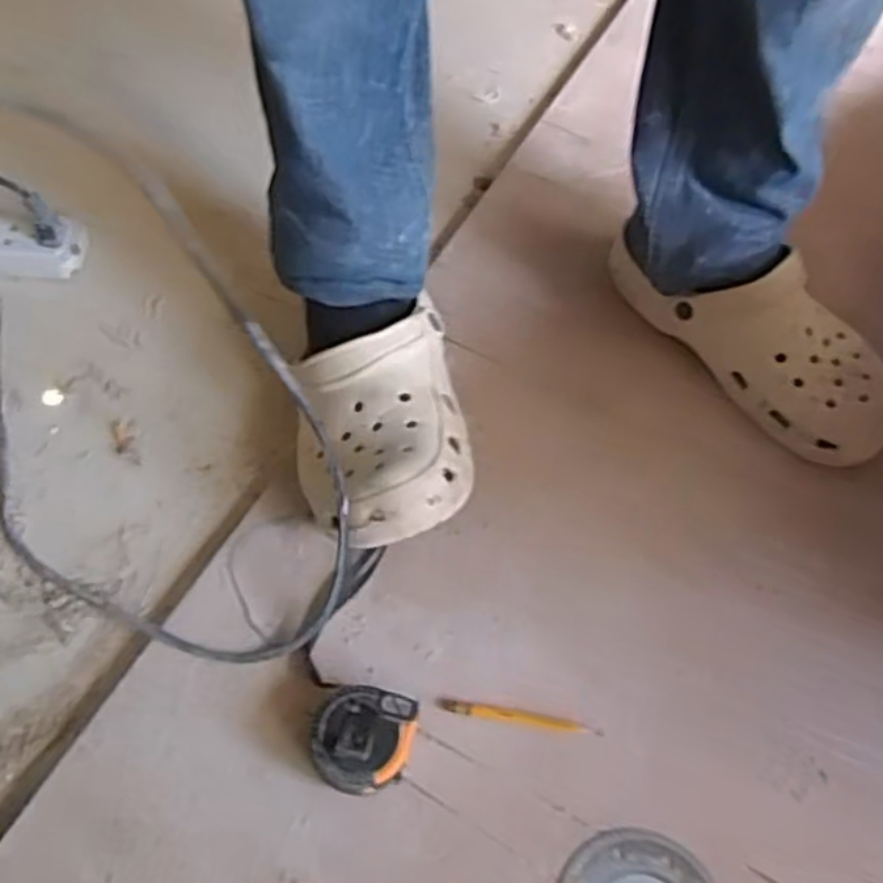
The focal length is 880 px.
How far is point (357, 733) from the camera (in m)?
0.510
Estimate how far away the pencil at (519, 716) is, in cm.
55.6
